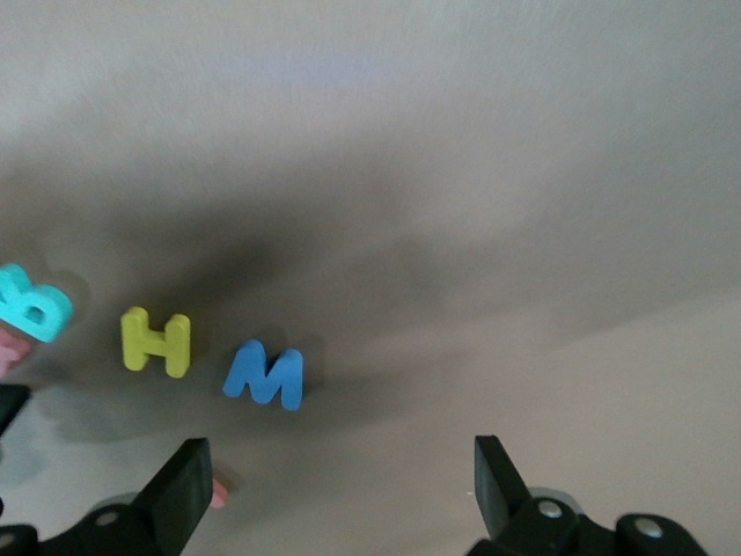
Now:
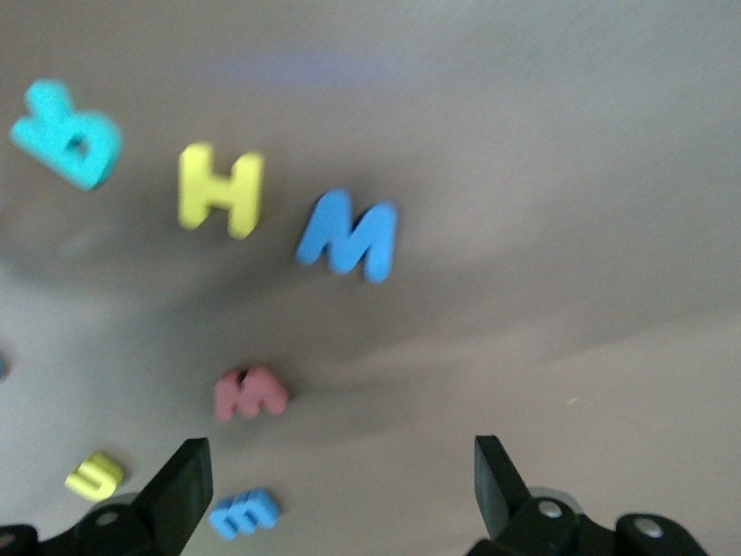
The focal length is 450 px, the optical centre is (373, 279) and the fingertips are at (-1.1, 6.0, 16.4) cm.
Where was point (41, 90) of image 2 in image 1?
[0, 275]
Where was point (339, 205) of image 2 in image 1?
[254, 354]
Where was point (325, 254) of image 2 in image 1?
[248, 389]
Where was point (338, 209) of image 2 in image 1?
[254, 357]
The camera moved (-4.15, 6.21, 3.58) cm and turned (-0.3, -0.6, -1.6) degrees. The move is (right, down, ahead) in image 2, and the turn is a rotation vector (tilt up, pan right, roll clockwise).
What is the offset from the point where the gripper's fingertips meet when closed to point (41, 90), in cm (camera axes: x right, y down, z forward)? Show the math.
Same point in image 1: (0, 275)
Lens distortion: small
Without the rotation = (0, 275) rotated by (0.3, 0.6, 1.6) degrees = (8, 262)
Parallax in y = 262 - 90 = 172 px
Pixels from centre = 262 - 279 = -17 px
Depth = (focal length × move down - pixels from centre × move ahead) / parallax = (450 × 6.21 - (-17) × 3.58) / 172 = (2794.5 - (-60.86)) / 172 = 2855.36 / 172 = 16.6 cm
Right of the camera ≈ -12.4 cm
Down from the camera ≈ -7.1 cm
From the fingertips = (right, down, depth) - fingertips = (-12.4, -7.1, 16.6) - (-1.1, 6.0, 16.4) = (-11.3, -13.1, 0.2) cm
Is that point where the fingertips would close? no
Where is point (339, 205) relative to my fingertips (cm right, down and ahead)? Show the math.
Same point in image 1: (254, 354)
Lens distortion: small
Without the rotation = (254, 354) rotated by (0.3, 0.6, 1.6) degrees = (257, 348)
Parallax in y = 348 - 205 = 143 px
Pixels from centre = 348 - 279 = 69 px
Depth = (focal length × move down - pixels from centre × move ahead) / parallax = (450 × 6.21 - 69 × 3.58) / 143 = (2794.5 - 247.02) / 143 = 2547.48 / 143 = 17.8 cm
Right of the camera = (x - centre x) × depth / focal length = (339 - 373) × 17.8 / 450 = -1.3 cm
Down from the camera = (y - centre y) × depth / focal length = (205 - 279) × 17.8 / 450 = -2.9 cm
From the fingertips = (right, down, depth) - fingertips = (-1.3, -2.9, 17.8) - (-1.1, 6.0, 16.4) = (-0.2, -8.9, 1.4) cm
Is that point where the fingertips would close? no
